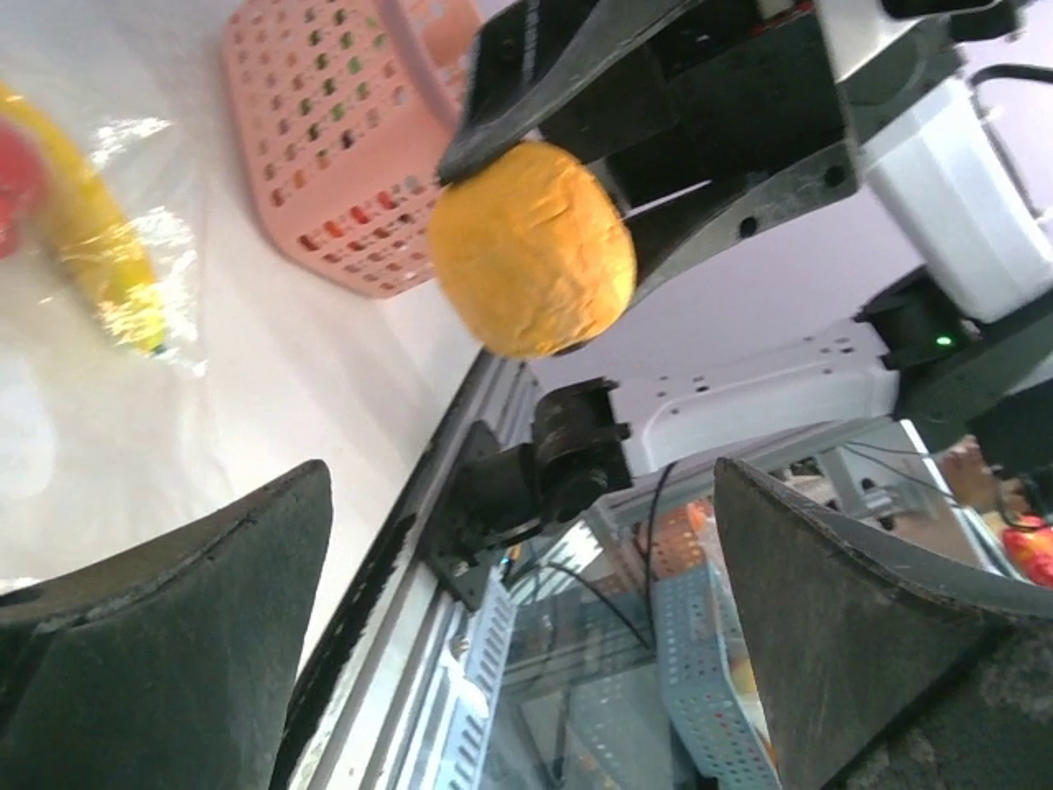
The width across the wrinkled yellow-orange round fruit at [532, 242] works out to 5.3 cm.
From the lens, the yellow banana is about 28.5 cm away.
